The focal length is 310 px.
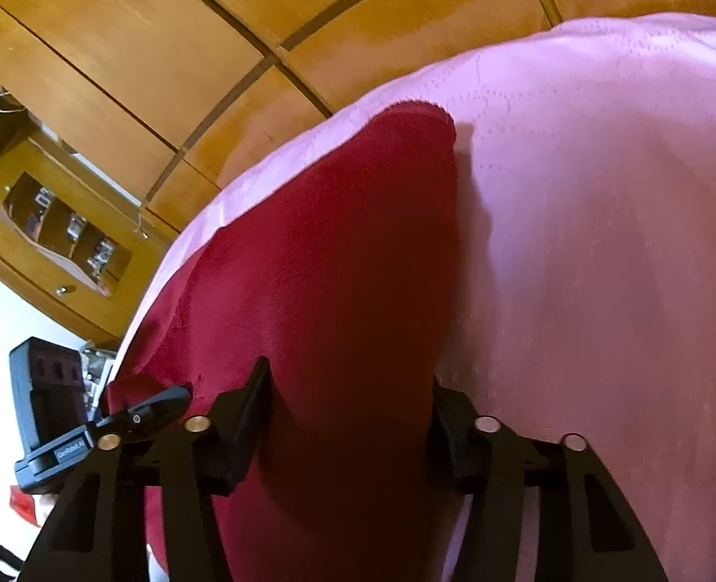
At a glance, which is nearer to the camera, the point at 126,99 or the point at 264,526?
the point at 264,526

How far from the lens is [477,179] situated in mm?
170

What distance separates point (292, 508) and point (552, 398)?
0.323 feet

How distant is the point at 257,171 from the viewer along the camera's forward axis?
47.8 cm

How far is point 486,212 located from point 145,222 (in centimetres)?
121.1

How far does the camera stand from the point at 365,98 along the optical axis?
36.4 centimetres

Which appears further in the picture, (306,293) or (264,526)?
(306,293)

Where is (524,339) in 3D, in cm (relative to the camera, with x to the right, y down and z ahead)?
(6.7, 1.9, 11.3)

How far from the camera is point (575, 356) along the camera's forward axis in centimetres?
9.6

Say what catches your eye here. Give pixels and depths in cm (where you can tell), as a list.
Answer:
- pink blanket [597,253]: 10.5 cm
- glass door [58,232]
- red garment [343,253]: 13.3 cm

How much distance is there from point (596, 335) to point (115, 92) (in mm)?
863

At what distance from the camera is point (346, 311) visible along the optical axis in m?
0.118

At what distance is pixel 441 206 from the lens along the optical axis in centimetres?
15.1

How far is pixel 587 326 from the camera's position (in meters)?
0.097

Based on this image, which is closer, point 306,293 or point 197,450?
point 197,450

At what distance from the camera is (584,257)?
0.358 ft

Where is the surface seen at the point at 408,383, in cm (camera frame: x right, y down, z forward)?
(1.8, 3.2, 10.4)

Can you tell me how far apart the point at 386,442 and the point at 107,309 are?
2.471m
